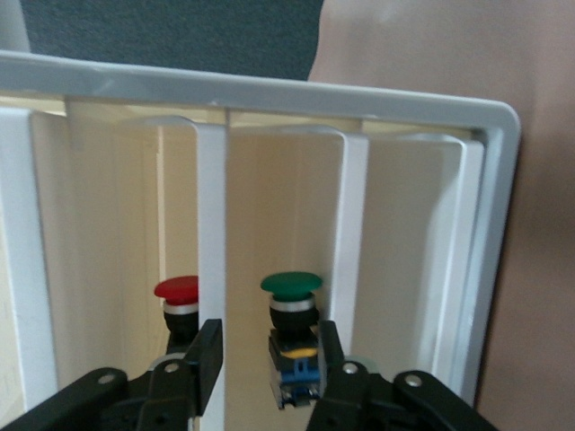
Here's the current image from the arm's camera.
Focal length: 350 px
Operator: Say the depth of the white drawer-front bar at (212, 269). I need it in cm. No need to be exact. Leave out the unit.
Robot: 16
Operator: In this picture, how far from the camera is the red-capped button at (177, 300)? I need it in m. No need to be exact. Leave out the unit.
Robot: 0.22
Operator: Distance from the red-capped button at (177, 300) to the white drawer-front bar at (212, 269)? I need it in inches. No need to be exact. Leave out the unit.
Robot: 3
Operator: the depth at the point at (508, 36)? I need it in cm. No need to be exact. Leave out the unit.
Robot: 19
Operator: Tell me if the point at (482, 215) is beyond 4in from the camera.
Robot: yes
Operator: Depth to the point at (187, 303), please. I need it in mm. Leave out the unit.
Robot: 223
